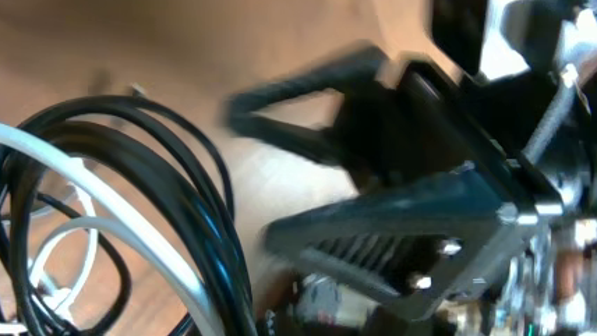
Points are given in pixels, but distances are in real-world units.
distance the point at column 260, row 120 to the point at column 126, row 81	17.0 cm
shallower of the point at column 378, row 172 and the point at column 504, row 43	the point at column 504, row 43
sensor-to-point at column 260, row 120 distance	21.4 cm
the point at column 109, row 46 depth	32.4 cm
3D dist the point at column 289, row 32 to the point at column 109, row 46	27.0 cm
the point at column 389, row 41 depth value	82.3 cm
